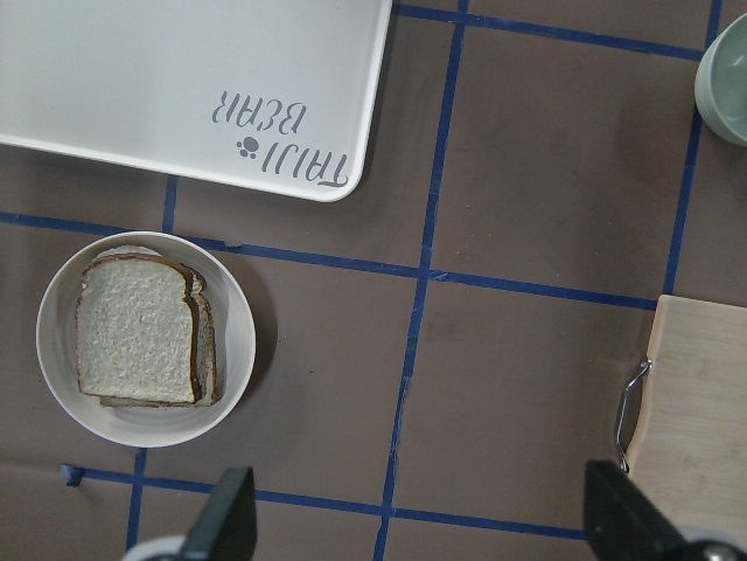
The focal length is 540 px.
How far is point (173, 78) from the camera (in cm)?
49.3
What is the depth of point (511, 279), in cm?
51.5
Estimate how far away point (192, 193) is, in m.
0.505
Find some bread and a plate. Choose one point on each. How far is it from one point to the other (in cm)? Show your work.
Bread: at (144, 318), depth ≈ 46.9 cm
Plate: at (144, 427), depth ≈ 51.1 cm
Difference across the image ≈ 10.7 cm
Depth difference = 51.1 - 46.9 = 4.2 cm
Total distance = sqrt(difference across the image^2 + depth difference^2) = sqrt(10.7^2 + 4.2^2) = 11.5 cm
